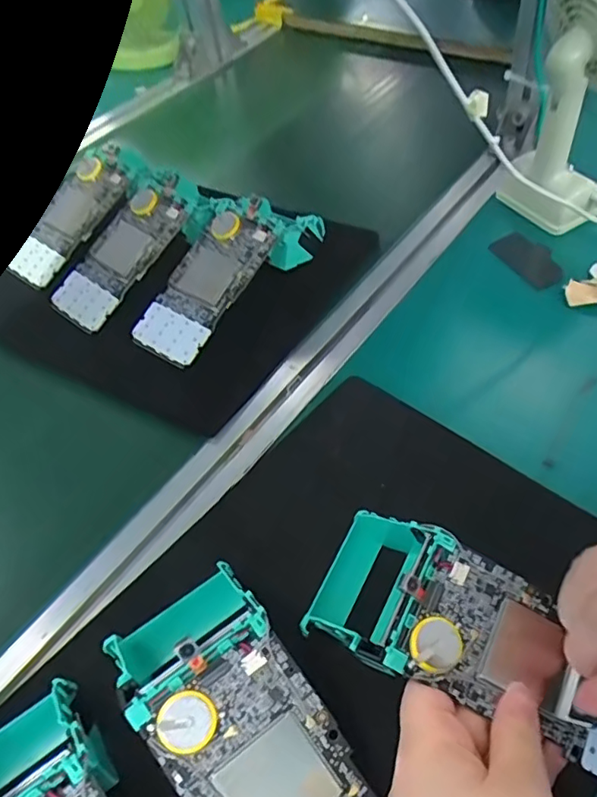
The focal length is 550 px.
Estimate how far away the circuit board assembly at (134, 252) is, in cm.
46.5
